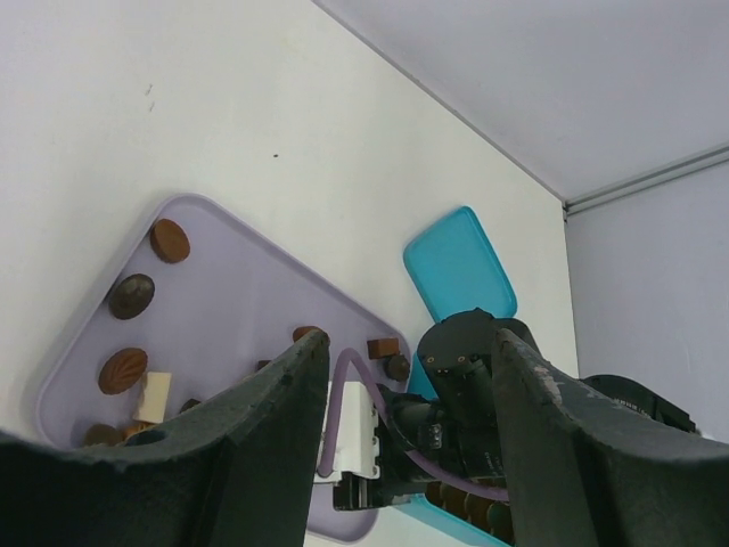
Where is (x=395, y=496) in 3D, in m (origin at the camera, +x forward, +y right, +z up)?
(0.360, 0.024, -0.164)

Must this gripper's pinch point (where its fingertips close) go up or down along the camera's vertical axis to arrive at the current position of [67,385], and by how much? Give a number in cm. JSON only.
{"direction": "down", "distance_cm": 5.5}

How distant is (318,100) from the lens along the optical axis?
22.74 inches

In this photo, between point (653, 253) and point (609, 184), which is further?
point (609, 184)

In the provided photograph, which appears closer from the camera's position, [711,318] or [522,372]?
[522,372]

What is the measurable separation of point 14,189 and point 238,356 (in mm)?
197

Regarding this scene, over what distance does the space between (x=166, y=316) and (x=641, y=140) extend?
2.726 feet

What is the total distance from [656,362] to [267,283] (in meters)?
0.730

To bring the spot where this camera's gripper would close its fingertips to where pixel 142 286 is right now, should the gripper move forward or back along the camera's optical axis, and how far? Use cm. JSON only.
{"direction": "forward", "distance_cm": 22.7}

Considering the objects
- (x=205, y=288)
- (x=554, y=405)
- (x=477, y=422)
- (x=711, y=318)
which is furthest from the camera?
(x=711, y=318)

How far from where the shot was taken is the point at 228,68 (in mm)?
504

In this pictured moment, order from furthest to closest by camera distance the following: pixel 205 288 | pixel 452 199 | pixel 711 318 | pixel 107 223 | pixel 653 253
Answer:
1. pixel 653 253
2. pixel 711 318
3. pixel 452 199
4. pixel 205 288
5. pixel 107 223

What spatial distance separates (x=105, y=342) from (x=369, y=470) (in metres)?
0.207

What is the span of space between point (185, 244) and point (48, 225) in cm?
9.0

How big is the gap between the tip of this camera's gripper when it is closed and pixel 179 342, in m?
0.300

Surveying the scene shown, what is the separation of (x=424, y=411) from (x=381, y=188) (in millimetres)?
328

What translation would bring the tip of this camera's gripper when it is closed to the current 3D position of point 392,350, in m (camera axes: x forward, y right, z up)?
(0.384, 0.018, -0.064)

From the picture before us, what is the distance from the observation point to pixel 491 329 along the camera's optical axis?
0.977 feet

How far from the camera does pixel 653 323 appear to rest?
85.5 cm

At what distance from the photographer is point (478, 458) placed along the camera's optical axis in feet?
1.053

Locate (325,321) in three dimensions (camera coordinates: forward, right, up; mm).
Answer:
(502, -38, -49)

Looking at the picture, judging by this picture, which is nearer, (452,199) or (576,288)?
(452,199)

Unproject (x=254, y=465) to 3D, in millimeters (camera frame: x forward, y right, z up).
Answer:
(80, -17, -31)

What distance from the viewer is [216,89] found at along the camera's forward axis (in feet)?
1.599

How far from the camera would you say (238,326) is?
43.9 centimetres

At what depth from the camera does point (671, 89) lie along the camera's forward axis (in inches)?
28.37

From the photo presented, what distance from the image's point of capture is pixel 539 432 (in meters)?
0.089
